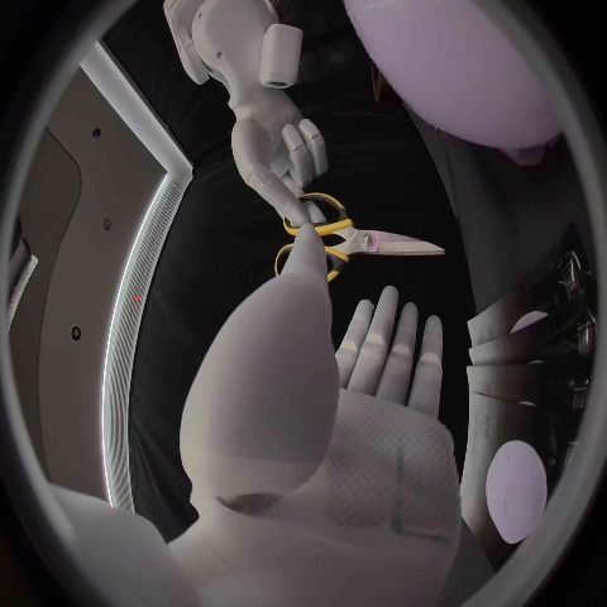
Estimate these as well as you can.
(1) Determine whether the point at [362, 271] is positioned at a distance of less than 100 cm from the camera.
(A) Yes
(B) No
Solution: A
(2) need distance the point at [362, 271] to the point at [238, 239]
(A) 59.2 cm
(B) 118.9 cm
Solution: A
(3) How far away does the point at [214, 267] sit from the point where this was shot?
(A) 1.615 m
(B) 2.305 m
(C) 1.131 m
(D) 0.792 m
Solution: D
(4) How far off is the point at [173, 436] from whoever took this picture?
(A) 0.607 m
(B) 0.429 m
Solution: A
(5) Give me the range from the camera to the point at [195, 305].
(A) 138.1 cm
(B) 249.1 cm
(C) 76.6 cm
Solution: C
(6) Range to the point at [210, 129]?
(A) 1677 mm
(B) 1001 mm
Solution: B
